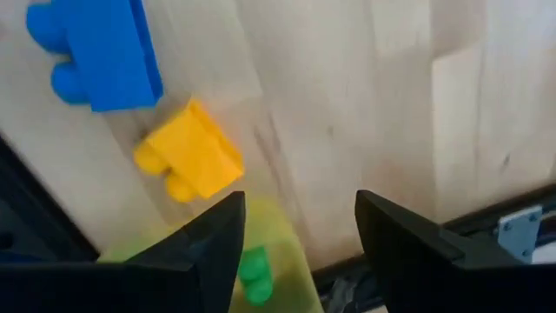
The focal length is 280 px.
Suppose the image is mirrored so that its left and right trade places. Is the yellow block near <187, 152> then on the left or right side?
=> right
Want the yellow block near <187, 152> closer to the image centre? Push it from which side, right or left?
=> left
